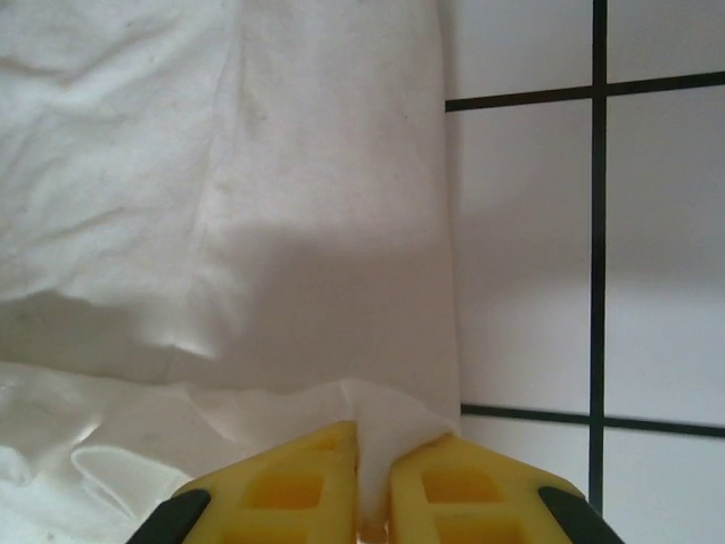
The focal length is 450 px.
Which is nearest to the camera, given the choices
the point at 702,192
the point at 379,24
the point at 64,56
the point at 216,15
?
the point at 702,192

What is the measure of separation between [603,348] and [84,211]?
0.689ft

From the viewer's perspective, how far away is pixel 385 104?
0.505ft

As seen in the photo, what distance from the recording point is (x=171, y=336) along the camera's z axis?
0.185 m

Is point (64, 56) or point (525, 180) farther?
point (64, 56)

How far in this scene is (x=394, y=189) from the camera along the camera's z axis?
155mm

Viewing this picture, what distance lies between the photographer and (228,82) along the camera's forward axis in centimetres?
17.3

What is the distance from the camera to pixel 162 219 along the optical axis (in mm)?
182

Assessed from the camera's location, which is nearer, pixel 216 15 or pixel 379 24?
pixel 379 24

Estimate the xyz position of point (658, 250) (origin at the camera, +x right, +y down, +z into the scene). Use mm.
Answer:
(87, -6, 131)

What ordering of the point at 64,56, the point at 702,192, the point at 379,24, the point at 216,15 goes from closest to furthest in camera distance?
the point at 702,192 → the point at 379,24 → the point at 216,15 → the point at 64,56

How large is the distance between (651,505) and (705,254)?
75 millimetres

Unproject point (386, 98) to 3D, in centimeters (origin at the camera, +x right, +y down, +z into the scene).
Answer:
(0.8, -5.9, 15.4)

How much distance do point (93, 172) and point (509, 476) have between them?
0.663 ft

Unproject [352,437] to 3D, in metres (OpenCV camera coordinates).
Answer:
(-0.002, 0.030, 0.080)

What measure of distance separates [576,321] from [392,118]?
89 mm

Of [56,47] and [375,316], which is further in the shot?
[56,47]

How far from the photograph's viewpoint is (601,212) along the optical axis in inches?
5.33

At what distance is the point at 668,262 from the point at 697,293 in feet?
0.037

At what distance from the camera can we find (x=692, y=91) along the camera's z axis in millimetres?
128

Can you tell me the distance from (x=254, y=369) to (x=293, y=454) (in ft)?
0.336

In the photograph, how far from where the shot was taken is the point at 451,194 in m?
0.149

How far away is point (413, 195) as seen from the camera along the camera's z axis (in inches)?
6.01
